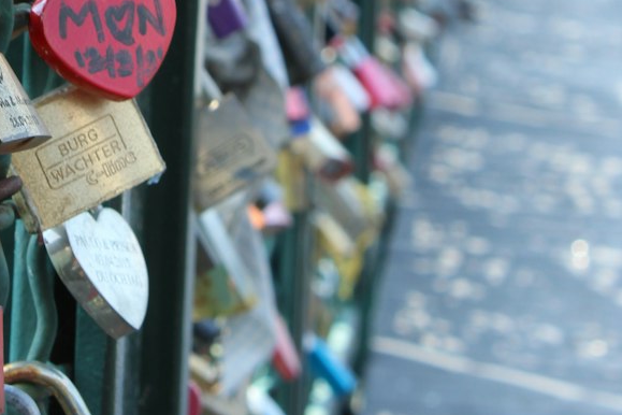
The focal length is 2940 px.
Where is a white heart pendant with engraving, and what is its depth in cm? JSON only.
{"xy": [102, 268], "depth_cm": 77.4}
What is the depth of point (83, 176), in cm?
74.3
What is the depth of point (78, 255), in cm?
76.6
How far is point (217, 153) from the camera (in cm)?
97.3
